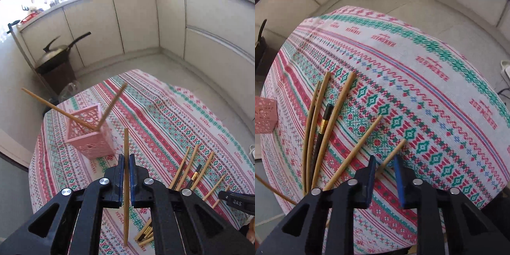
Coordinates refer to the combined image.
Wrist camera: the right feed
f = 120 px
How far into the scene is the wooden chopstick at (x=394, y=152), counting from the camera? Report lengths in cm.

12.0 centimetres.

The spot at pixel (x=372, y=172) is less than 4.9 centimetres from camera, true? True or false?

False.

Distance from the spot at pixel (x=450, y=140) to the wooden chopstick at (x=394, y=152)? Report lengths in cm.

5.8 centimetres.

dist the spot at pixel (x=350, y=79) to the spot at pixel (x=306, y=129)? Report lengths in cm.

10.4 centimetres.

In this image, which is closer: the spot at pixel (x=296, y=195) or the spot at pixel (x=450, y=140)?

The spot at pixel (x=450, y=140).

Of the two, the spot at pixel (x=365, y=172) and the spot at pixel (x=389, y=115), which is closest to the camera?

The spot at pixel (x=365, y=172).

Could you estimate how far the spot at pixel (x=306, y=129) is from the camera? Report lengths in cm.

16.3 centimetres.

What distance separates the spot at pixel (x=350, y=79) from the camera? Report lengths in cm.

13.6 centimetres.

